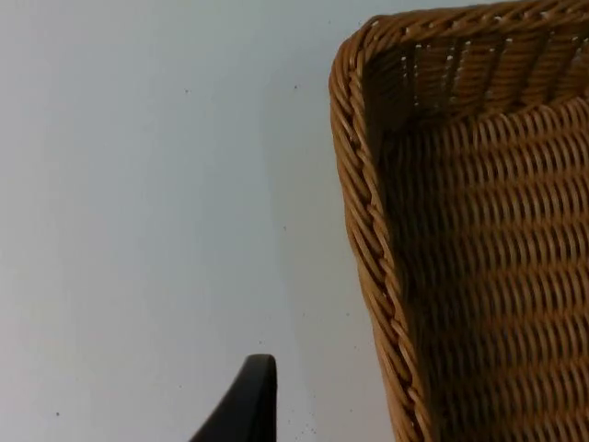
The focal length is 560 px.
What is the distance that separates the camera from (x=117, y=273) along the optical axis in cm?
29.1

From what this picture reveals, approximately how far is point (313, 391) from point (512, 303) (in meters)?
0.108

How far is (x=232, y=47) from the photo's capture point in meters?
0.329

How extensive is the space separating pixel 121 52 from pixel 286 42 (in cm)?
9.5

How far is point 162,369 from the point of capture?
0.921ft

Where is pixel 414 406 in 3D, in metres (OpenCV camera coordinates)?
(0.043, 0.065, 0.210)

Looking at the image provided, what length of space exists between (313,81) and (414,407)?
192mm

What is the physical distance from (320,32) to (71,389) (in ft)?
0.772

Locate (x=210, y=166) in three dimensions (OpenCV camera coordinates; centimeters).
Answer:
(-4.8, -3.6, 31.0)

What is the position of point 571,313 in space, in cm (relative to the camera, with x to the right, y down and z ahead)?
(13.6, 4.1, 28.4)

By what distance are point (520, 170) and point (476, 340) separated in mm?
92

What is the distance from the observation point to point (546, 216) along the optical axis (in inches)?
11.55

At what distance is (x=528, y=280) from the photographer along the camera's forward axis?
28.6cm

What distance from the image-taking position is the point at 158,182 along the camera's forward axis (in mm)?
306

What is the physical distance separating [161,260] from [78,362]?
2.48 inches

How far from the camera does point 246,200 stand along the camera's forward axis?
0.306 m

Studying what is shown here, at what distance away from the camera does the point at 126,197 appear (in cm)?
30.3

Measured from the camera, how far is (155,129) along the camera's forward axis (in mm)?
314
